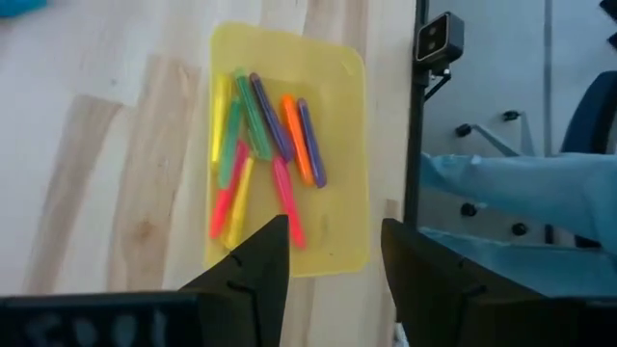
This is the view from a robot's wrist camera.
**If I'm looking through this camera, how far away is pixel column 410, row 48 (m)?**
It's roughly 0.371 m from the lens.

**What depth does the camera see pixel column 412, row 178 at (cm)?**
About 35.5 cm from the camera.

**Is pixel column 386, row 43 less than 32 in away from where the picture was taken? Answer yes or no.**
Yes.

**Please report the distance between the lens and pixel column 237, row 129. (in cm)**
Maybe 27.8 cm.

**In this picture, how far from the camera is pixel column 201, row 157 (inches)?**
I'd say 10.6 in.

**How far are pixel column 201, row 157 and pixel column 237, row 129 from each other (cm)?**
Roughly 4.0 cm.

